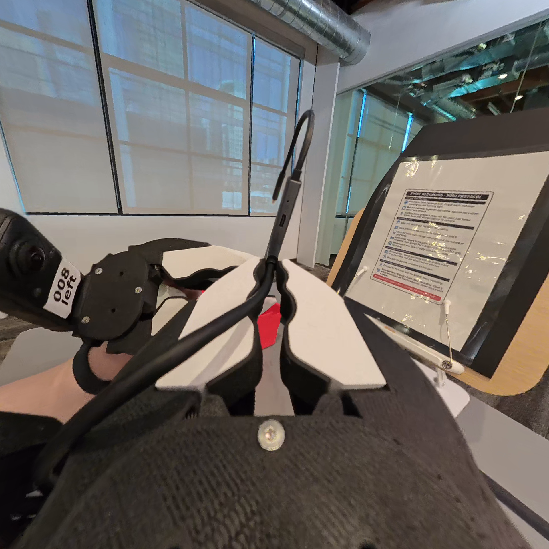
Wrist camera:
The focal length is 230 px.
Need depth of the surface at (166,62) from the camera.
231 centimeters
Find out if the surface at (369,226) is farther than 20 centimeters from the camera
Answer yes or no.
yes
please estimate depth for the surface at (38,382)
25 centimeters
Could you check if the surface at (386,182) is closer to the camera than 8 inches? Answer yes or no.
no
